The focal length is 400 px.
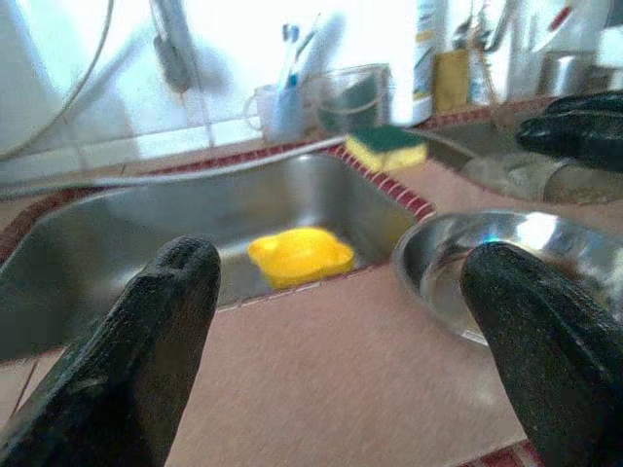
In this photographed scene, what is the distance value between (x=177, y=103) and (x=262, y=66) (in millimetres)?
136

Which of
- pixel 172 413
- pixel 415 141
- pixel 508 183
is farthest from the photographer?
pixel 508 183

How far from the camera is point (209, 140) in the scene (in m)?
0.606

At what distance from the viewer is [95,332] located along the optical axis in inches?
2.51

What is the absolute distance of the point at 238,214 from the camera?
1.896 feet

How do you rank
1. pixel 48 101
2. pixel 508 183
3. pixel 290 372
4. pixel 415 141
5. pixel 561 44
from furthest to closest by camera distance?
pixel 561 44 → pixel 508 183 → pixel 48 101 → pixel 415 141 → pixel 290 372

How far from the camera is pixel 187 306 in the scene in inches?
3.10

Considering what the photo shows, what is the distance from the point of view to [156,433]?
0.223 ft

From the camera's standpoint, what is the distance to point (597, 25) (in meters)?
0.655

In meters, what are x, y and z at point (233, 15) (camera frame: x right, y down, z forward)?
(-0.111, -0.300, 0.541)

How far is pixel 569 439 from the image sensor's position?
6.5 cm

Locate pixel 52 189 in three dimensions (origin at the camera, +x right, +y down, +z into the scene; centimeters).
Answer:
(-33.6, -5.4, 50.2)

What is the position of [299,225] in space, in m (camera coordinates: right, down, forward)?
(-0.021, -0.009, 0.601)

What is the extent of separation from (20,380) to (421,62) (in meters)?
0.567

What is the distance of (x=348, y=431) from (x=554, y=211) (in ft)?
0.869

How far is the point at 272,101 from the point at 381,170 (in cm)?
20.4

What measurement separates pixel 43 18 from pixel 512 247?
60.6cm

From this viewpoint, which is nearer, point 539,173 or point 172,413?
point 172,413

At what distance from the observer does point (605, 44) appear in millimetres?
642

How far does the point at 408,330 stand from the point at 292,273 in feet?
0.850

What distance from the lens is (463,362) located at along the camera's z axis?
204 millimetres

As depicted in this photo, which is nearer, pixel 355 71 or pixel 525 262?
pixel 525 262

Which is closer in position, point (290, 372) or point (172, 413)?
point (172, 413)
